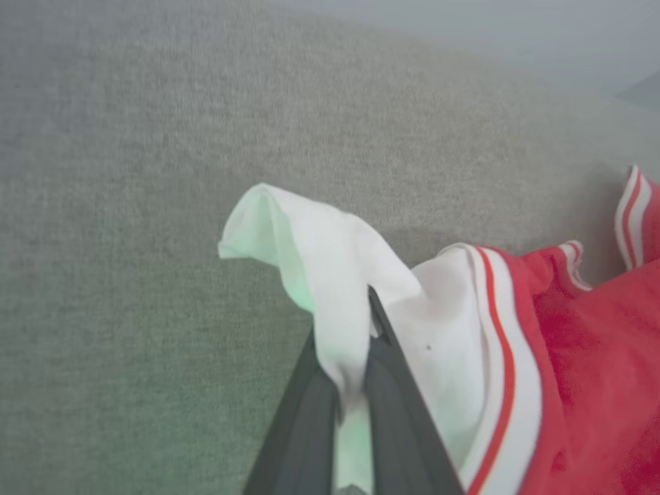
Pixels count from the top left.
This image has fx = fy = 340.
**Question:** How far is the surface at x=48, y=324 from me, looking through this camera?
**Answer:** 11.5 centimeters.

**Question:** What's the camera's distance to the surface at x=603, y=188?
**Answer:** 23.7 centimeters.

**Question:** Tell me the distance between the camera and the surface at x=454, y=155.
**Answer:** 19.2 centimeters.

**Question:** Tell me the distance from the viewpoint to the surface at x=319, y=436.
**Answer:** 5.9 centimeters.

